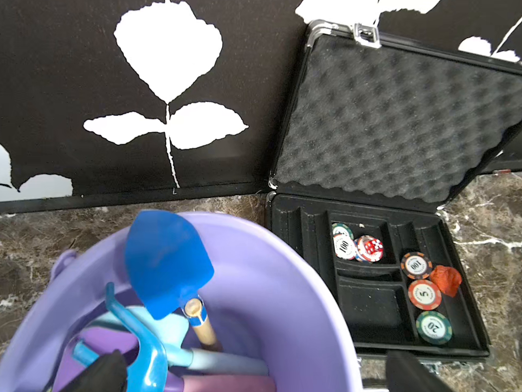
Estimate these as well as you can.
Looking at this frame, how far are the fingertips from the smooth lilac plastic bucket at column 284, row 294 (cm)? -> Around 14.3 centimeters.
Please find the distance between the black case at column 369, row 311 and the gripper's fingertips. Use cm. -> Around 33.4 centimeters.
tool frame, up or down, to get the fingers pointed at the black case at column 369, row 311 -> Down.
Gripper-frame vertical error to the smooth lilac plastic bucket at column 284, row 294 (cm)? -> Down by 7.9 centimeters.
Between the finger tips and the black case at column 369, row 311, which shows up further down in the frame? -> The finger tips.
